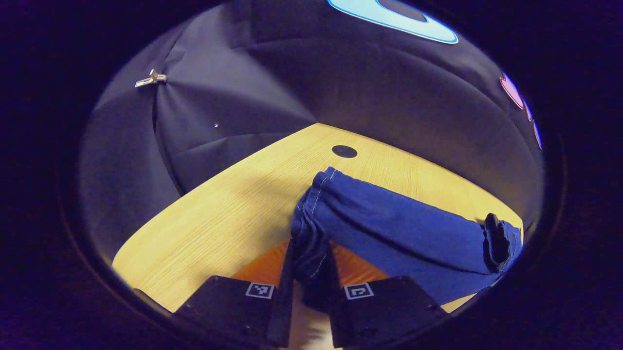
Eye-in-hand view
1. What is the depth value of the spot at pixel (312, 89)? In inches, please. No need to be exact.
around 13in
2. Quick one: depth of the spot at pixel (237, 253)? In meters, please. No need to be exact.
around 0.13m
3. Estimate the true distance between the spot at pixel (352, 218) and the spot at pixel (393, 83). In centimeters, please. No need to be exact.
around 30cm
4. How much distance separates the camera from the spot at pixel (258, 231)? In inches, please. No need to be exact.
around 6in
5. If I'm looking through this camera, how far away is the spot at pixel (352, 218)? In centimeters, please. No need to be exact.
around 17cm
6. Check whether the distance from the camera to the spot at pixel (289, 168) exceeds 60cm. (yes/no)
no
